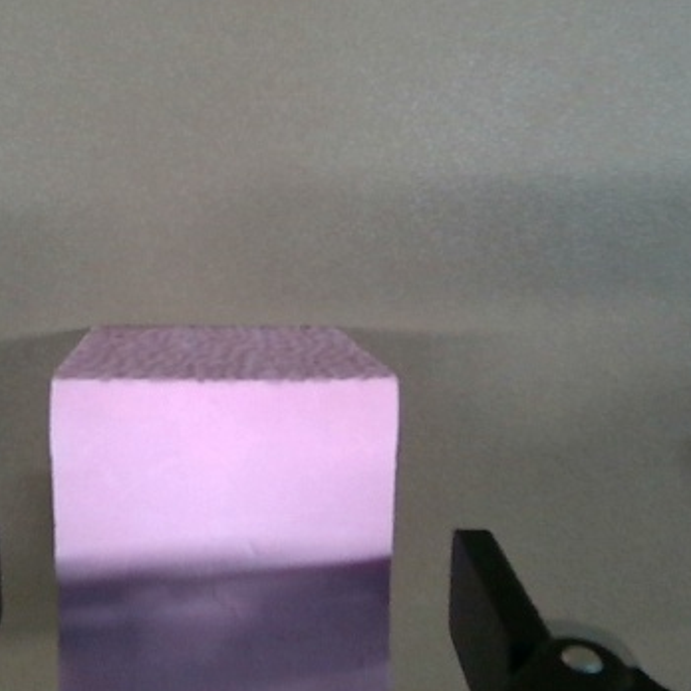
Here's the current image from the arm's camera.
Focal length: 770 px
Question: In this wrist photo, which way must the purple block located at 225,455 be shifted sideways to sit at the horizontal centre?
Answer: right

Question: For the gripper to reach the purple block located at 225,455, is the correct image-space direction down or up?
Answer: up

